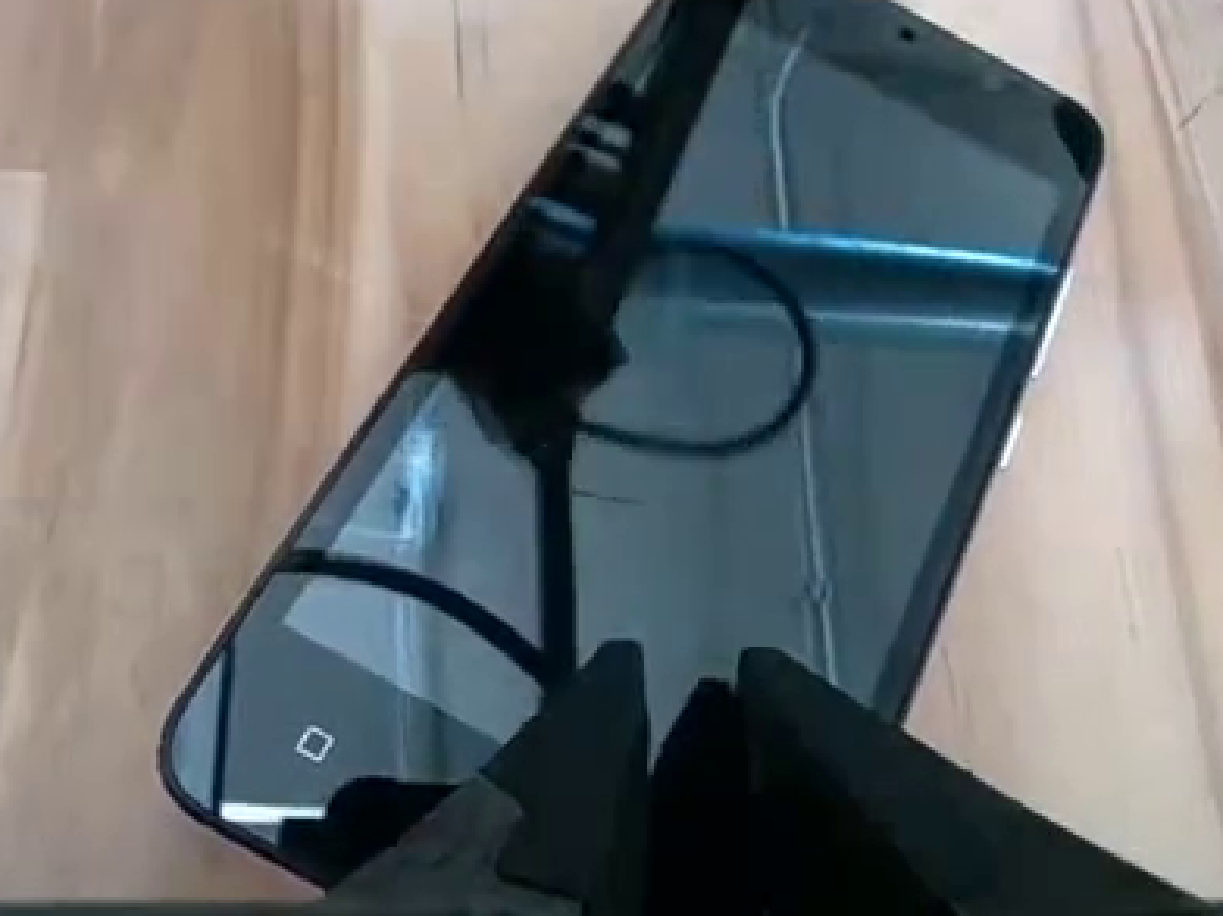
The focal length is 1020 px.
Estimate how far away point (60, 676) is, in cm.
11.3
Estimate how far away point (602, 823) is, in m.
0.068
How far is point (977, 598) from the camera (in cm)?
13.9
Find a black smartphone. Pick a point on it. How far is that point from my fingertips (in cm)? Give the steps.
Where the fingertips would meet: pixel (699, 697), depth ≈ 11.0 cm
Black smartphone: pixel (683, 442), depth ≈ 12.9 cm
Forward = object depth - fingertip depth = 12.9 - 11.0 = 1.9 cm
Right of the fingertips ≈ 0.0 cm
Down from the fingertips ≈ -2.9 cm
Straight-line distance = sqrt(forward^2 + right^2 + down^2) = sqrt(1.9^2 + 0.0^2 + (-2.9)^2) = 3.5 cm
